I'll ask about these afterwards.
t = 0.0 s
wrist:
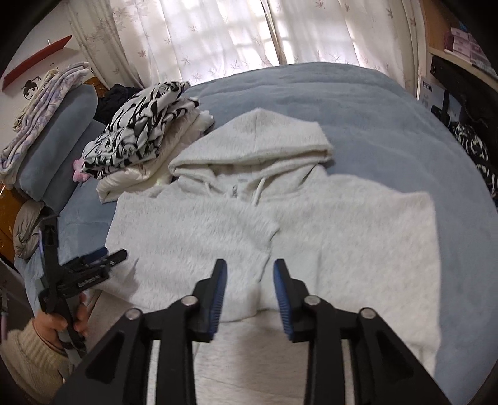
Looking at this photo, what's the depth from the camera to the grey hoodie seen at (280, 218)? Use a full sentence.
Seen from the camera, the grey hoodie seen at (280, 218) lies at a depth of 10.5 in.
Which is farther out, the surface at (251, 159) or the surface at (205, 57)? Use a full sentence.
Ranking the surface at (251, 159) and the surface at (205, 57) by depth, the farther comes out as the surface at (205, 57).
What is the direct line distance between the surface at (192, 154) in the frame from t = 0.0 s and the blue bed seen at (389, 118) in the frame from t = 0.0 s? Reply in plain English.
Straight-line distance, the surface at (192, 154) in the frame from t = 0.0 s to the blue bed seen at (389, 118) in the frame from t = 0.0 s: 19.7 in.
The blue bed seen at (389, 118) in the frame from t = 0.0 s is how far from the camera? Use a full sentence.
The depth of the blue bed seen at (389, 118) in the frame from t = 0.0 s is 13.9 in.
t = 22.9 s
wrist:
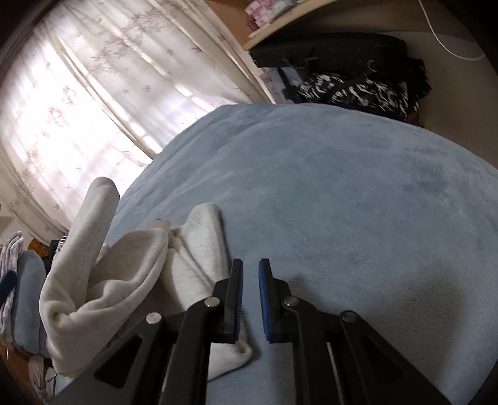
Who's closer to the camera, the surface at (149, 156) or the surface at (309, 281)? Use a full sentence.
In the comparison between the surface at (149, 156) and the surface at (309, 281), the closer to the camera is the surface at (309, 281).
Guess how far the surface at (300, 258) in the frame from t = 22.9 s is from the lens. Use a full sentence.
The picture puts the surface at (300, 258) in the frame from t = 22.9 s at a depth of 6.5 in.
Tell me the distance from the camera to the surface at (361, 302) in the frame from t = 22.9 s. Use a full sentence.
Measured from the camera, the surface at (361, 302) in the frame from t = 22.9 s is 4.3 in away.
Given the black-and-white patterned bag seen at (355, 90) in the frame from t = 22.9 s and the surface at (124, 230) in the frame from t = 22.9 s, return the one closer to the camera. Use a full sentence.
Between the surface at (124, 230) in the frame from t = 22.9 s and the black-and-white patterned bag seen at (355, 90) in the frame from t = 22.9 s, the nearer to the camera turns out to be the black-and-white patterned bag seen at (355, 90) in the frame from t = 22.9 s.
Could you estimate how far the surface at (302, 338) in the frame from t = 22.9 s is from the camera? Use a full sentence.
The scene depth at the surface at (302, 338) in the frame from t = 22.9 s is 2.2 in.
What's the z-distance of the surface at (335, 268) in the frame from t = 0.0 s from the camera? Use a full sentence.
From the lens, the surface at (335, 268) in the frame from t = 0.0 s is about 8.1 in away.
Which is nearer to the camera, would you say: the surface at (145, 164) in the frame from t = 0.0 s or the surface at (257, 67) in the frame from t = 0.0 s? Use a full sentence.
For the surface at (145, 164) in the frame from t = 0.0 s versus the surface at (257, 67) in the frame from t = 0.0 s, closer to the camera is the surface at (145, 164) in the frame from t = 0.0 s.
